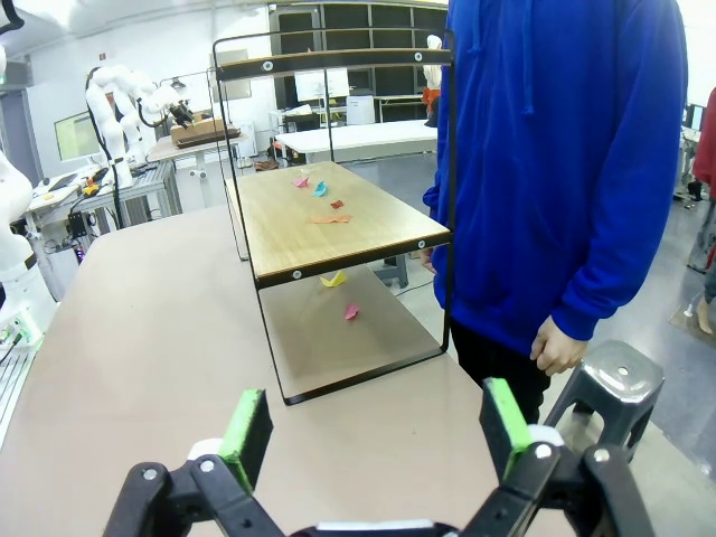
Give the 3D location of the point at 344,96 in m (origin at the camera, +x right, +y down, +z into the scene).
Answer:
(-0.203, -2.643, 5.553)

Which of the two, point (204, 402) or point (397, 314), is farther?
point (397, 314)

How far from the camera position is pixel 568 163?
1.392ft

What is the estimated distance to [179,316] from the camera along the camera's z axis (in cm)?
60.2

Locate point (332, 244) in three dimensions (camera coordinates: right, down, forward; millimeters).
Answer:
(-25, -32, 400)

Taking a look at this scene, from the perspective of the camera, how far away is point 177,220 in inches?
39.45

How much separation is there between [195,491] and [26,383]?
0.600 m

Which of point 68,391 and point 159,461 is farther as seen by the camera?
point 68,391

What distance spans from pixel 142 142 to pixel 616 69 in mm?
3003

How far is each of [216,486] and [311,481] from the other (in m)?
0.291

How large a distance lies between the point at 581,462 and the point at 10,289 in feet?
3.524

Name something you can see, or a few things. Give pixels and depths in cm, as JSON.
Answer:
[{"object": "blue hoodie", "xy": [559, 167], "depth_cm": 43.3}, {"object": "grey stool", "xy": [613, 378], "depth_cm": 93.9}]

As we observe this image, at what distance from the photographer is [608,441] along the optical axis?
924mm

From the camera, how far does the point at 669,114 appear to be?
1.028 feet

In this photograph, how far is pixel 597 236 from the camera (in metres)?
0.426

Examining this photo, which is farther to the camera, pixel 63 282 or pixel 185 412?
pixel 63 282

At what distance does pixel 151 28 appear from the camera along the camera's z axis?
4.791 metres

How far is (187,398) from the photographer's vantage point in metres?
0.441
